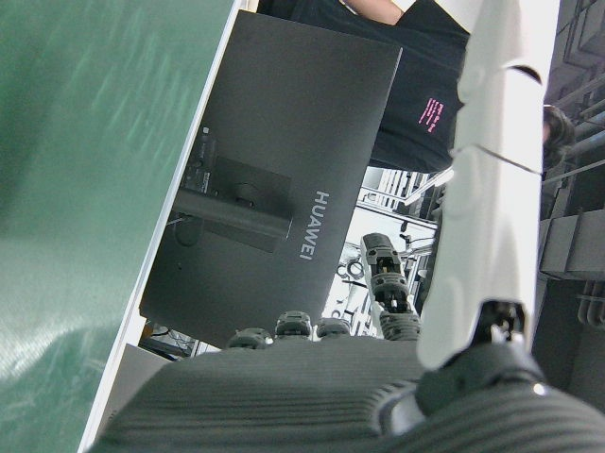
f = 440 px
Depth-wise, pixel 195,122 or pixel 259,366: which comes first?
Pixel 259,366.
Depth to pixel 250,21, please. No need to be exact.
Approx. 62 cm.
What is the distance between the camera and pixel 522,378? No need to be exact.
Approx. 7 cm.
